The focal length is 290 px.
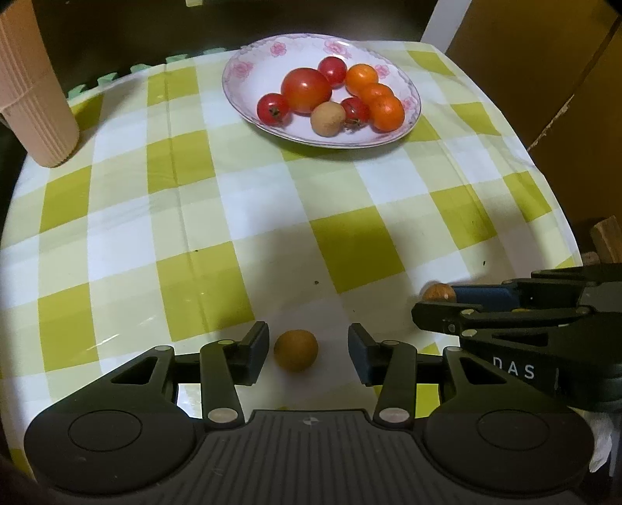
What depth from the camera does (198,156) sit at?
21.6 centimetres

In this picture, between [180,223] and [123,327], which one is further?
[180,223]

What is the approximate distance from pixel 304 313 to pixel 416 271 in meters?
0.09

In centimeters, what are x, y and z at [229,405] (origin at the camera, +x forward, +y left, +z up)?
(6.6, 2.0, -3.6)

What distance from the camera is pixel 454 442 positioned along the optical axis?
0.154 ft

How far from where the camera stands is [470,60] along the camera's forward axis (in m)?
0.65

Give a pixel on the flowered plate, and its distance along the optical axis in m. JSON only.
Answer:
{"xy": [249, 58], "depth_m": 0.236}

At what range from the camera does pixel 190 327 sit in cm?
17.0

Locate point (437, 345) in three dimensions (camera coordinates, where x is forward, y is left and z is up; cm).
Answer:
(19.1, -9.3, -6.0)

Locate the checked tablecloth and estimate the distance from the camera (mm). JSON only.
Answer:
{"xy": [241, 218], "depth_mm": 204}

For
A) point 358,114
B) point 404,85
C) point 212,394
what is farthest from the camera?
point 404,85

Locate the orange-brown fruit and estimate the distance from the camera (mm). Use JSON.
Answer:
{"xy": [296, 350], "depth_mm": 162}

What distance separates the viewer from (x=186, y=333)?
0.17m

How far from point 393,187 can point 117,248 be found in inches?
8.82

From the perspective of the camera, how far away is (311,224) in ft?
0.69

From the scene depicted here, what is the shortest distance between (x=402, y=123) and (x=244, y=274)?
18.0 cm

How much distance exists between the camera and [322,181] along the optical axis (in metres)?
0.23

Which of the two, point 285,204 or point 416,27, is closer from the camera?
point 285,204

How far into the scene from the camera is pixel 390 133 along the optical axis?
225mm

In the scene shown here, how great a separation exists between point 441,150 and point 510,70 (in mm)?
655
